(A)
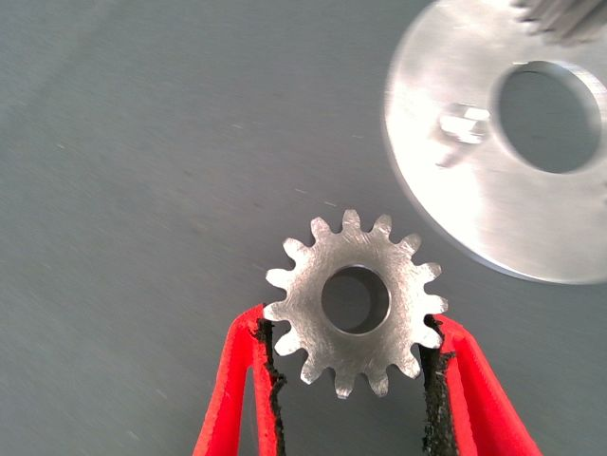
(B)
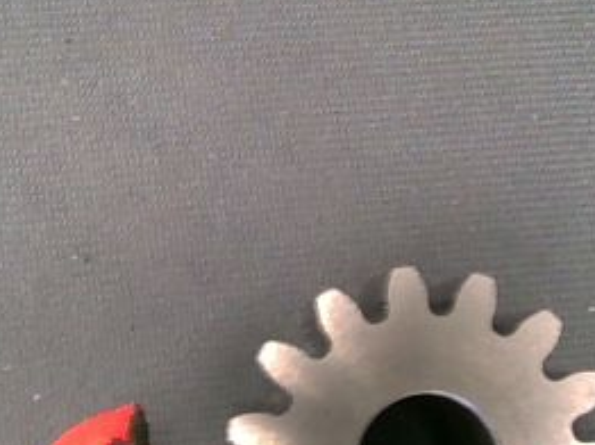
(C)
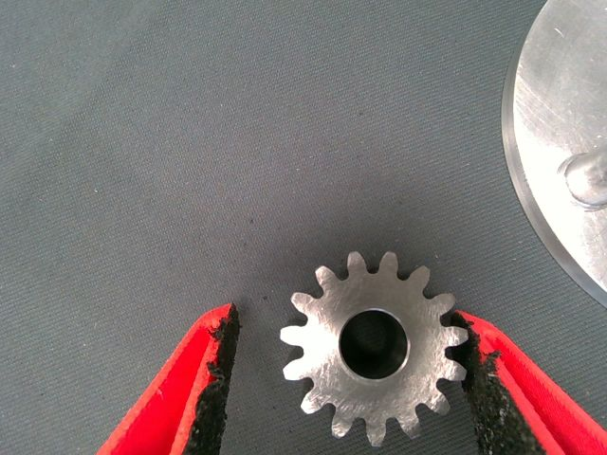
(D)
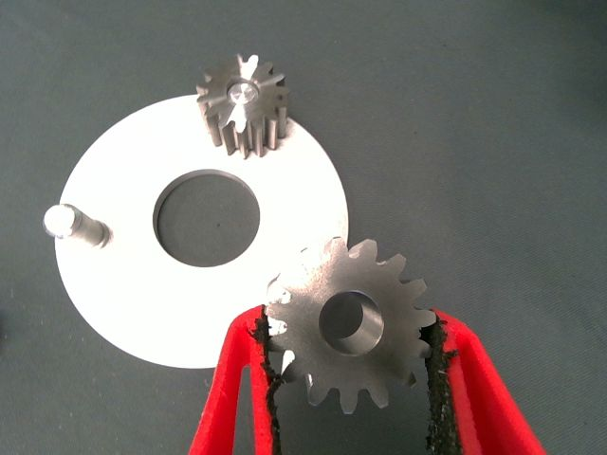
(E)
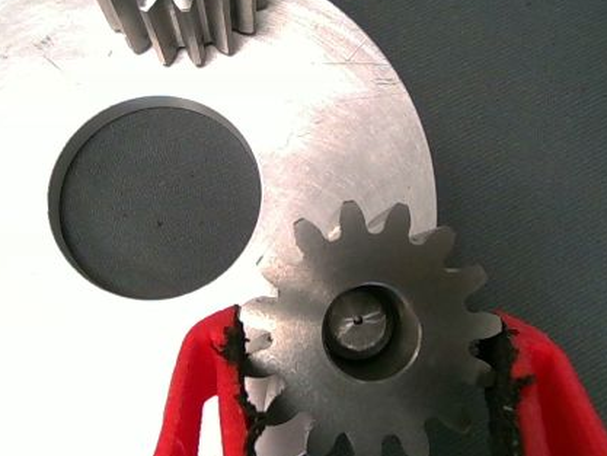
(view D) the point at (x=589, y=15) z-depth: 25.5 cm
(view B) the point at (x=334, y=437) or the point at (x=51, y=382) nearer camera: the point at (x=334, y=437)
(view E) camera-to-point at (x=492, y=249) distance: 14.3 cm
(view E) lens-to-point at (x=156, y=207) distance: 13.9 cm
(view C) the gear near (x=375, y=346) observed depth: 9.3 cm
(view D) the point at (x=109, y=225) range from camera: 16.9 cm
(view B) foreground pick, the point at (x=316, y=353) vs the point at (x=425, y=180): the point at (x=316, y=353)
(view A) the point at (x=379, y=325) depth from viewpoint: 8.0 cm
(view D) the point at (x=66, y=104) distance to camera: 19.2 cm
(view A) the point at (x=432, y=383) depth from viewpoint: 7.6 cm
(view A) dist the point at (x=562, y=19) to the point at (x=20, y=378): 23.8 cm
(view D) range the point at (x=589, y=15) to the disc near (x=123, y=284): 34.0 cm
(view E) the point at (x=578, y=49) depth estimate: 15.5 cm
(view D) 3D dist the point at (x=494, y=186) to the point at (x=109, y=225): 20.0 cm
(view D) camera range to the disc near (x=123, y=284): 16.3 cm
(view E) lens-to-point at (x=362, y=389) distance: 8.5 cm
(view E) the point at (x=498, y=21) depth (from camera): 15.5 cm
